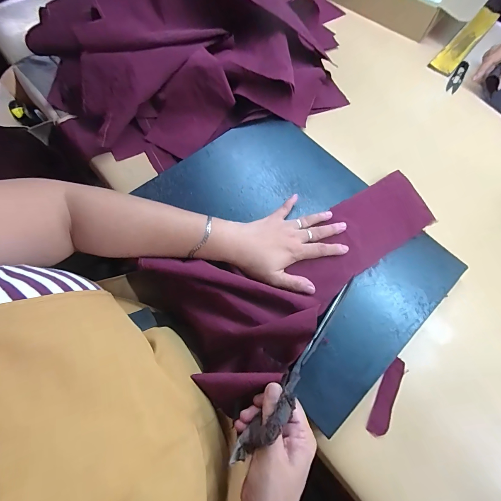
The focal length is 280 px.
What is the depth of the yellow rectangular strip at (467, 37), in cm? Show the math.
Opposite edges: (492, 12), (436, 72)
Physical size ≈ 17.9 cm
Apparent size = √((492 - 436)² + (72 - 12)²) = 82 px
Distance = focal length × physical size / apparent size = 280 × 17.9 / 82 = 61.1 cm
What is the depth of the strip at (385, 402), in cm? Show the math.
Opposite edges: (397, 357), (374, 437)
Physical size ≈ 10.3 cm
Apparent size = √((397 - 374)² + (437 - 357)²) = 83 px
Distance = focal length × physical size / apparent size = 280 × 10.3 / 83 = 34.7 cm
